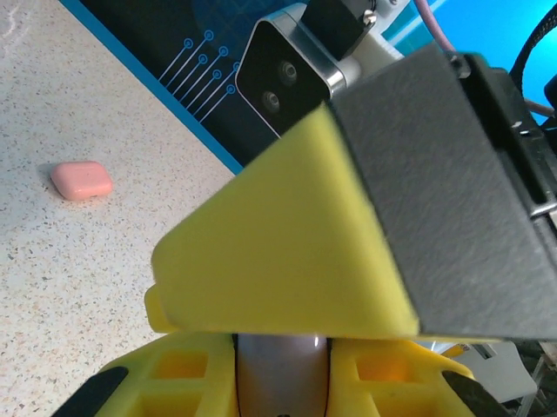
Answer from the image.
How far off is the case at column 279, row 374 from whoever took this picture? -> 6.6cm.
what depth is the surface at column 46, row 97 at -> 41.6cm.
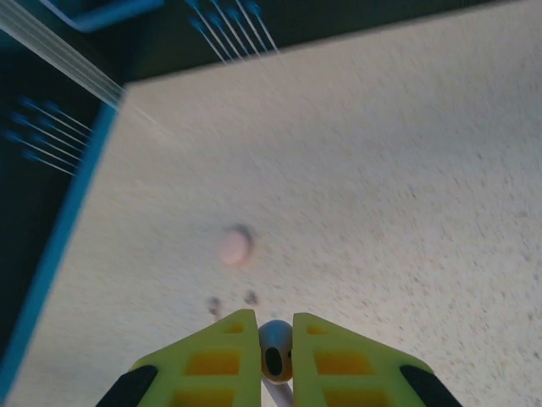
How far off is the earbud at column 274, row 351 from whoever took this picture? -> 8.8cm.
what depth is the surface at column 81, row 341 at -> 52.4cm.
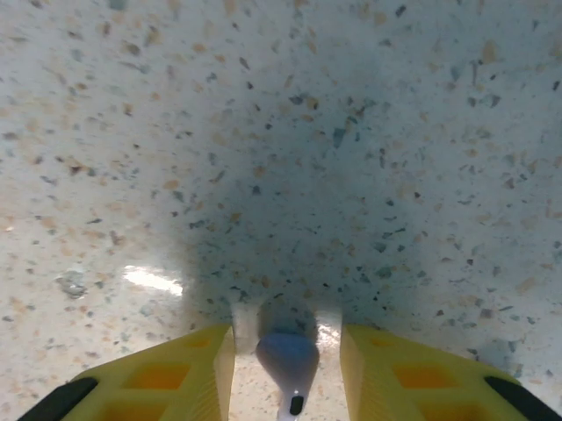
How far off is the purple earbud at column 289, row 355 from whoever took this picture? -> 8.5cm.
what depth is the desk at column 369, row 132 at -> 7.6cm.
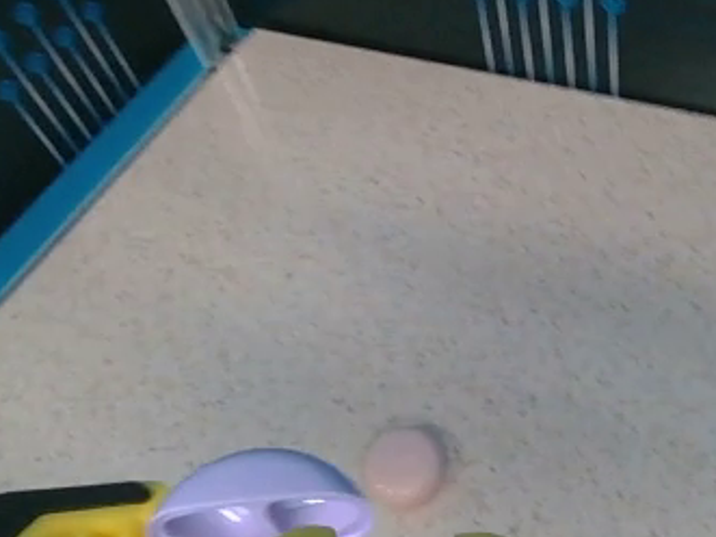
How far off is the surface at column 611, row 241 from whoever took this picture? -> 58.0cm.
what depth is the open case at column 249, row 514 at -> 17.8cm.
